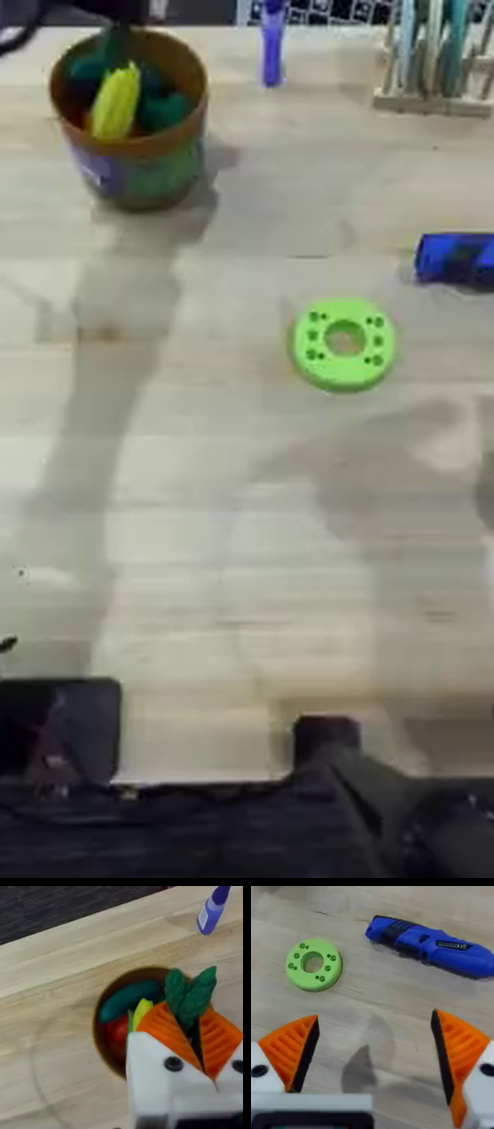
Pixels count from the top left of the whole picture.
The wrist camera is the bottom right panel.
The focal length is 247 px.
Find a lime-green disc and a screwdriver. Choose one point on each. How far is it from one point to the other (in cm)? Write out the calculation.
Lime-green disc: at (313, 964), depth ≈ 41.6 cm
Screwdriver: at (434, 946), depth ≈ 36.7 cm
Difference in the image plane ≈ 19.1 cm
Depth difference = 41.6 − 36.7 = 4.9 cm
Total distance = √(difference in the image plane² + depth difference²) = √(19.1² + 4.9²) = 19.7 cm
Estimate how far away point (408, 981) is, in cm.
39.8
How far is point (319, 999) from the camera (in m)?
0.40
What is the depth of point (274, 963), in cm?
42.5
